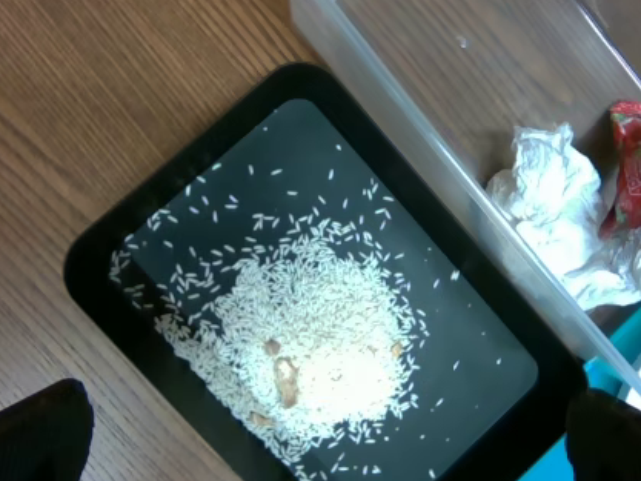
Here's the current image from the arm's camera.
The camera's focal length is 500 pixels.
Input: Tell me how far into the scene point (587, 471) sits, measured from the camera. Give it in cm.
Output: Estimated at 8.8 centimetres.
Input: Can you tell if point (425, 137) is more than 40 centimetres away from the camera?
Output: nope
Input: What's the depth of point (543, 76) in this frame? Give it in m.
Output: 0.333 metres.
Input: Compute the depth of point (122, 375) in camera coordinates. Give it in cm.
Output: Maybe 30.8 centimetres.
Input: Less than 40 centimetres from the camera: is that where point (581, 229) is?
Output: yep
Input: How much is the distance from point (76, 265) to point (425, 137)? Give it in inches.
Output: roughly 8.6 inches
